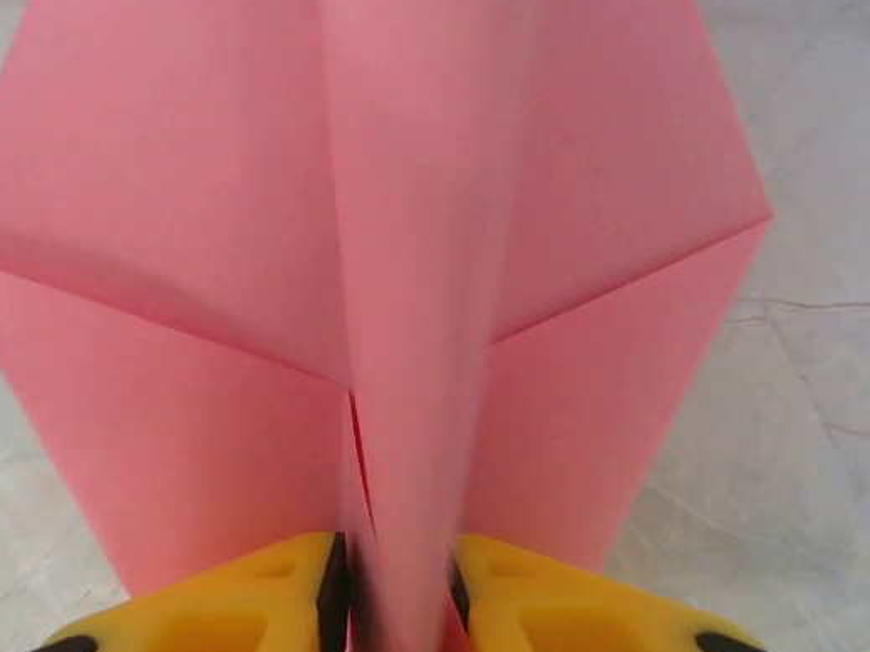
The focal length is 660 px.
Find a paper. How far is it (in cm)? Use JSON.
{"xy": [352, 223], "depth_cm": 8.4}
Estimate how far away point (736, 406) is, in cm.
8.4
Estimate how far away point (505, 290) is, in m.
0.082
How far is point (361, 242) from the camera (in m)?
0.083
